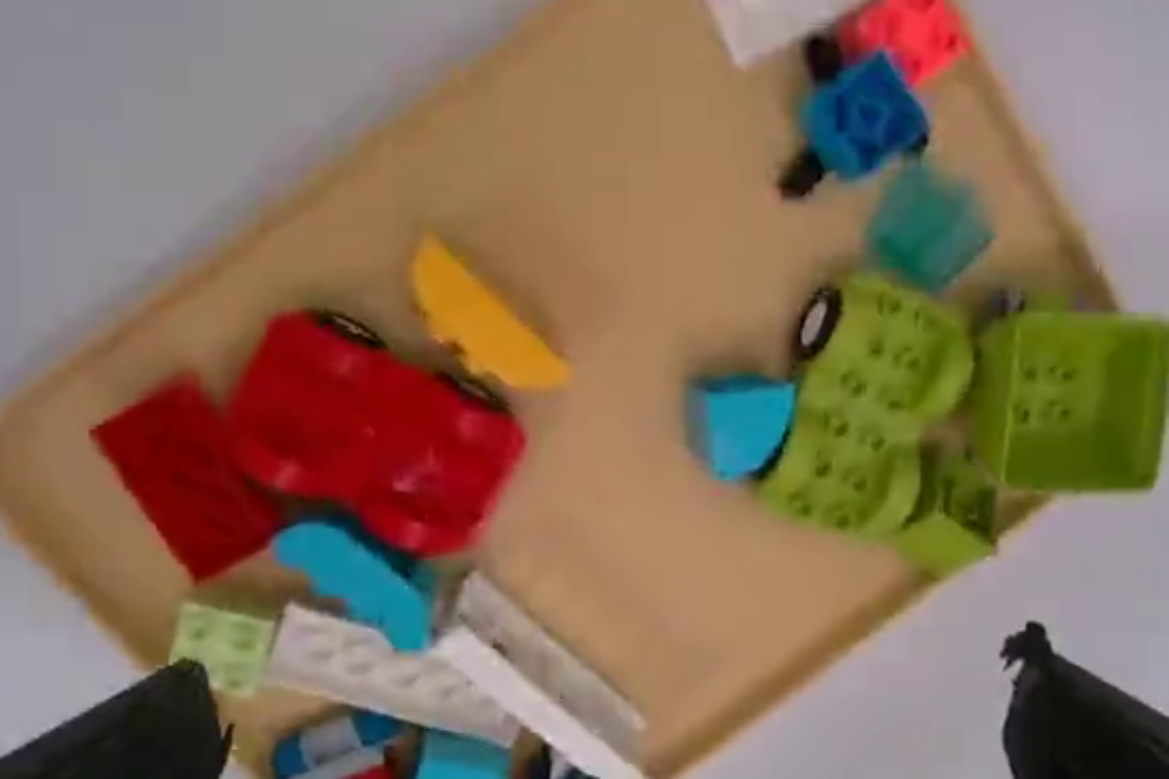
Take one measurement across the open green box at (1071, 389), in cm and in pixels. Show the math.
Physical size ≈ 6.7 cm
Edge pixels: (1064, 491), (1077, 312)
Size in pixels = sqrt((1077 - 1064)^2 + (491 - 312)^2) = 179 px
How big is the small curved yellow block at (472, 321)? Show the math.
Physical size ≈ 6.0 cm
Edge pixels: (410, 259), (542, 390)
Size in pixels = sqrt((542 - 410)^2 + (390 - 259)^2) = 186 px
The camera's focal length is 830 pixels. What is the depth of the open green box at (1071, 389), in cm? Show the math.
Distance = focal length * physical size / size in pixels = 830 * 6.7 / 179 = 31.1 cm
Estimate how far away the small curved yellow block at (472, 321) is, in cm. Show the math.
Distance = focal length * physical size / size in pixels = 830 * 6.0 / 186 = 26.8 cm
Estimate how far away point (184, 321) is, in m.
0.287
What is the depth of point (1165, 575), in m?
0.363
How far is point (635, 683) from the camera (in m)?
0.334
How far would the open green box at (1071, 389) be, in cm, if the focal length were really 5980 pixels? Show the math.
Distance = focal length * physical size / size in pixels = 5980 * 6.7 / 179 = 223.8 cm
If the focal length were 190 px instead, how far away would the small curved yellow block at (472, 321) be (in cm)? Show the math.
Distance = focal length * physical size / size in pixels = 190 * 6.0 / 186 = 6.1 cm
